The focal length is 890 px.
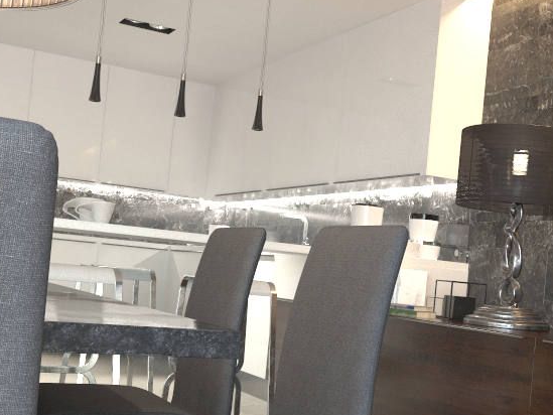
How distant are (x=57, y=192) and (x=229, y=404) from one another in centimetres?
610

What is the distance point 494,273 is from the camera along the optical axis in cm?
480

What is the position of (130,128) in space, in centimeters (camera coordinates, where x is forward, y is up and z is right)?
(801, 69, -126)

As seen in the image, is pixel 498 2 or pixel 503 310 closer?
pixel 503 310

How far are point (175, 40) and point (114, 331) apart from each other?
5827mm

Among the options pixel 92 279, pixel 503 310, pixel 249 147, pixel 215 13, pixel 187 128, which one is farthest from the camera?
pixel 187 128

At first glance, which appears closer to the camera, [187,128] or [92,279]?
[92,279]

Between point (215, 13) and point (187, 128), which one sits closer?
point (215, 13)

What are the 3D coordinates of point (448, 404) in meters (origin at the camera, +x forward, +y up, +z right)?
(3.87, -0.88, 0.77)

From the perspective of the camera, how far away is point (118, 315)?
1388 mm

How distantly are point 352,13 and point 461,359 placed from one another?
2.60 metres

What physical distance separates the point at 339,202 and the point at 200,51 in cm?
166

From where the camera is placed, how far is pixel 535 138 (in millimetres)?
3923

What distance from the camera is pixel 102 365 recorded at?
7039 millimetres

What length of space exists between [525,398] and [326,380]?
1.92 m

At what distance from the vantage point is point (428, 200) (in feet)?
17.9

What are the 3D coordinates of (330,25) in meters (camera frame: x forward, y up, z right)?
(5.92, 1.20, 0.37)

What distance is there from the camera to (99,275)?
3.76 m

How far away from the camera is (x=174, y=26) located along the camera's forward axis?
6.43 m

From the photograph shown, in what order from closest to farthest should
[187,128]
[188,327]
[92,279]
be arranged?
[188,327], [92,279], [187,128]

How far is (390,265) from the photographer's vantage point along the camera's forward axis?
169 cm

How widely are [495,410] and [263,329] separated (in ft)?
8.10

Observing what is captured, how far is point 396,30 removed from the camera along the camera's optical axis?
17.8 feet
